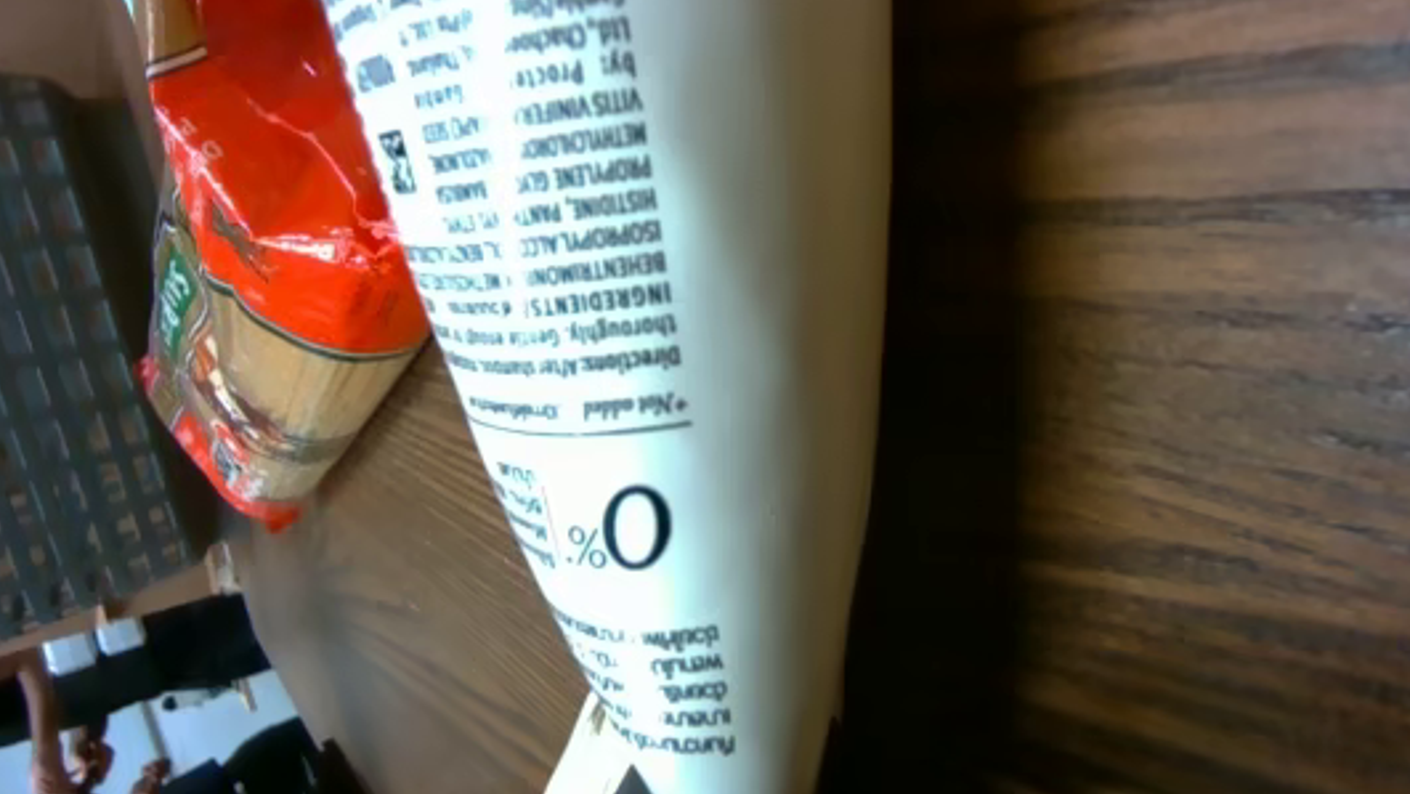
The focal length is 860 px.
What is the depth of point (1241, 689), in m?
0.070
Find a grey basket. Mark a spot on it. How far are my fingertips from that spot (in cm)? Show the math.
Where the fingertips would meet: pixel (750, 761), depth ≈ 9.5 cm
Grey basket: pixel (49, 532), depth ≈ 57.7 cm
Forward = object depth − fingertip depth = 57.7 − 9.5 = 48.2 cm
Right of the fingertips ≈ -47.6 cm
Down from the fingertips ≈ 2.5 cm
Total distance = √(forward² + right² + down²) = √(48.2² + (-47.6)² + 2.5²) = 67.8 cm
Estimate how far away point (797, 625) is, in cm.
6.9
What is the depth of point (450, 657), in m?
0.264
